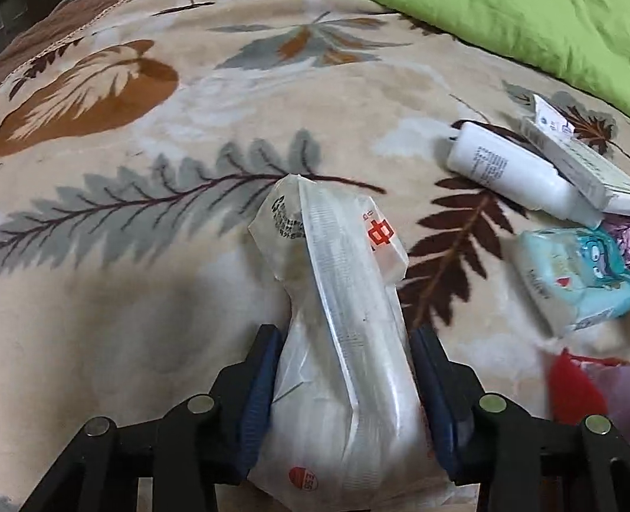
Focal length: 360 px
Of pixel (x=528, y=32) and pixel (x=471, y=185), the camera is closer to pixel (x=471, y=185).
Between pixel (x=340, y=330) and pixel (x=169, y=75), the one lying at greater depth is pixel (x=169, y=75).
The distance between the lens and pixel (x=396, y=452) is 7.9 cm.
